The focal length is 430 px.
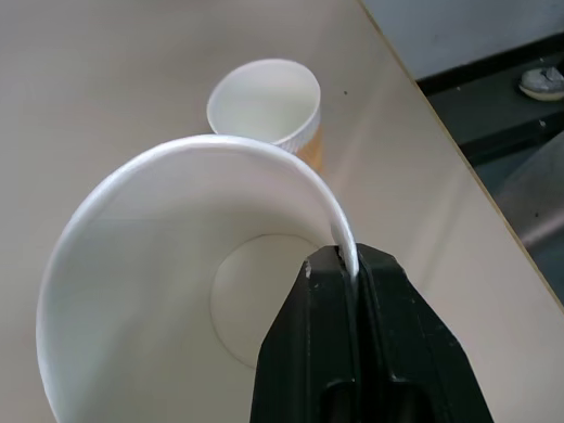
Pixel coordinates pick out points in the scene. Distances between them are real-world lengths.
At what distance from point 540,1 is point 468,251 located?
98.9 cm

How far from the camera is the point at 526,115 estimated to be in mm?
1072

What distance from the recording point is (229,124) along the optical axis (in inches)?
11.09

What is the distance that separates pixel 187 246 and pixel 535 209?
19.20 inches

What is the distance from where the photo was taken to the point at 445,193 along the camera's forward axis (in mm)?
311

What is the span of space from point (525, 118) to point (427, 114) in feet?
2.934

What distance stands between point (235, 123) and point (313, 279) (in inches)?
8.89

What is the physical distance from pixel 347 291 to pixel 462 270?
0.784 ft

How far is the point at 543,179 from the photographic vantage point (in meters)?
0.477

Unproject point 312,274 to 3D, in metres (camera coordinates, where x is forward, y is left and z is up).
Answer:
(0.075, -0.006, -0.011)

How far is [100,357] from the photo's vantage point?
10.6 centimetres

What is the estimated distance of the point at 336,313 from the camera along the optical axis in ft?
0.220

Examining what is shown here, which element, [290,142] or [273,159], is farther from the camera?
[290,142]

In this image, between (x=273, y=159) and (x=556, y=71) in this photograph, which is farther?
(x=556, y=71)

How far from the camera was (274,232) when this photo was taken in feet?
0.499

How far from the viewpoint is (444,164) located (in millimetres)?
323

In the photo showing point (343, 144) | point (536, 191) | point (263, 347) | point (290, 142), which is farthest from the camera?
point (536, 191)

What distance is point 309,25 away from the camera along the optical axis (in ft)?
1.385

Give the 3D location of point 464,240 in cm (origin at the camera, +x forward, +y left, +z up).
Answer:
(29.2, -12.8, -2.0)

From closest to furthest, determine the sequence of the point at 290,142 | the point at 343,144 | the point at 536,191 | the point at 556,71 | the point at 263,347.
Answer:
the point at 263,347 < the point at 290,142 < the point at 343,144 < the point at 536,191 < the point at 556,71

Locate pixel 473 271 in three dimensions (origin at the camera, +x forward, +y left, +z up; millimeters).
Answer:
(281, -129, -41)

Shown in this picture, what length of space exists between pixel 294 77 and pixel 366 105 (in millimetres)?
91

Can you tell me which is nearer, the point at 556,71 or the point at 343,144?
the point at 343,144
